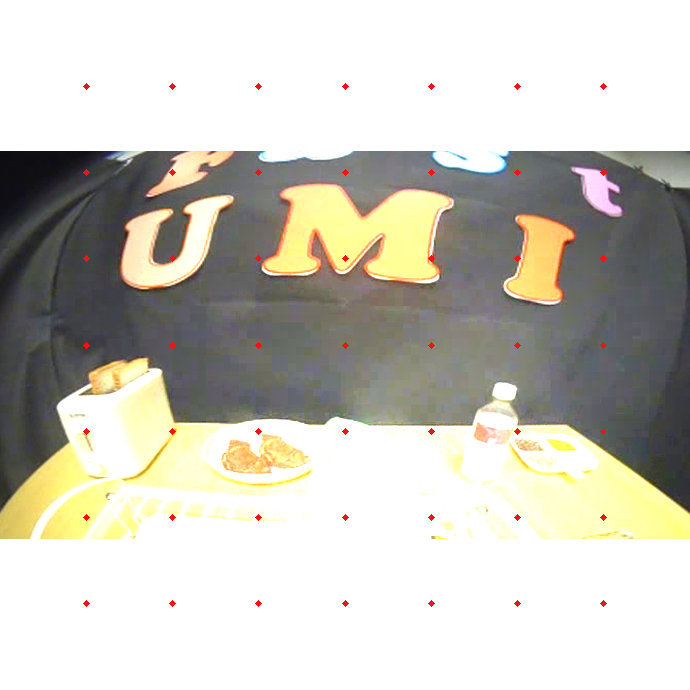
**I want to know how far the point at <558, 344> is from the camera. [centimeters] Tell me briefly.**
65.9 cm or so.

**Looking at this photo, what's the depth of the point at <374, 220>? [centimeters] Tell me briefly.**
Maybe 61.8 cm.

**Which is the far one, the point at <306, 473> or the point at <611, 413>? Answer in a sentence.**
The point at <611, 413> is more distant.

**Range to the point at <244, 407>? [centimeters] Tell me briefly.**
Around 70.5 cm.

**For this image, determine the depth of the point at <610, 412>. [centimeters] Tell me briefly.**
Estimated at 68.6 cm.

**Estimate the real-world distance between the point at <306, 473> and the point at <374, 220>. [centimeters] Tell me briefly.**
Just about 53.2 cm.

